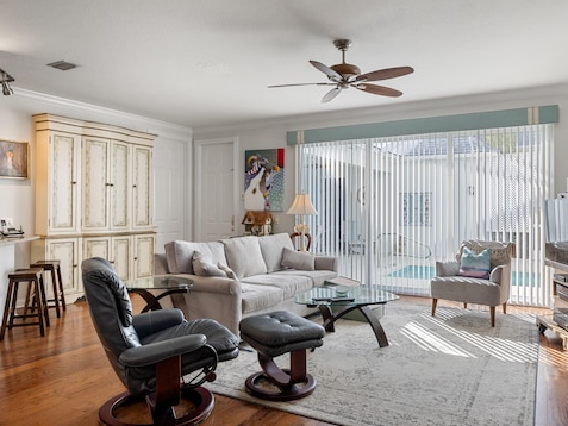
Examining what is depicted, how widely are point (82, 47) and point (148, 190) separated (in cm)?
310

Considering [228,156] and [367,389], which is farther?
[228,156]

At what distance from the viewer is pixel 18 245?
557 cm

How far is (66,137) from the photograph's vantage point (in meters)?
5.84

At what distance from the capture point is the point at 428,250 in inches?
230

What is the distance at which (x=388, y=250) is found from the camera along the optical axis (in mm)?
6223

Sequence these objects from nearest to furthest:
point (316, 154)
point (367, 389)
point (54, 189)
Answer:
point (367, 389) → point (54, 189) → point (316, 154)

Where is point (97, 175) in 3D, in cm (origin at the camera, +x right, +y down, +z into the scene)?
(-248, -50, 617)

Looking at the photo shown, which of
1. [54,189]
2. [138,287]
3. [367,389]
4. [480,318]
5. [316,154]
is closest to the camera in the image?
[367,389]

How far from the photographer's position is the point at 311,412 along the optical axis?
2.57 meters

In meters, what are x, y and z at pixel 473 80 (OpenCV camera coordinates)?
(2.09, -1.47, 4.80)

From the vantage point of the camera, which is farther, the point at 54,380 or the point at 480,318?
the point at 480,318

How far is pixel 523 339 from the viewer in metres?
3.86

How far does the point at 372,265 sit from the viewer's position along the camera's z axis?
6356mm

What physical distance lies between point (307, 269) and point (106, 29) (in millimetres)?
3251

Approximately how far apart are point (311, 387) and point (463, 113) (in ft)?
13.7

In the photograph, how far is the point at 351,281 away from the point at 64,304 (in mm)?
3337

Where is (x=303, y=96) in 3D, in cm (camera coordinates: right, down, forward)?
(25, -147, 565)

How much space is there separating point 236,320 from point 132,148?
387 cm

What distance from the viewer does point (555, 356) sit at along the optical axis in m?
3.42

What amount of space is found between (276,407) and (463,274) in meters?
2.97

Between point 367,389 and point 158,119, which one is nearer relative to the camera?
point 367,389

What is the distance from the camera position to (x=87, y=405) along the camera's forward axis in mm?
2779
